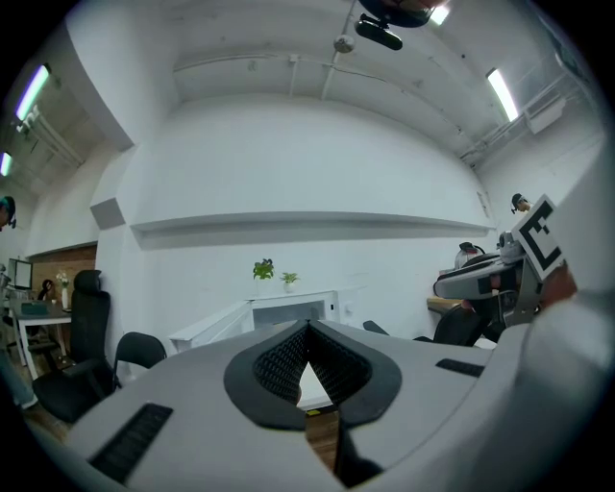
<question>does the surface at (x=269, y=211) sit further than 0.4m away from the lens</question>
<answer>Yes</answer>
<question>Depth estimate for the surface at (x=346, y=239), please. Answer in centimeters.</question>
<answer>107.8cm</answer>
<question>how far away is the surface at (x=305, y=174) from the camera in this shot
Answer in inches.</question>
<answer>37.4in</answer>
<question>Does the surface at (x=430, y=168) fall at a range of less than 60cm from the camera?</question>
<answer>No</answer>
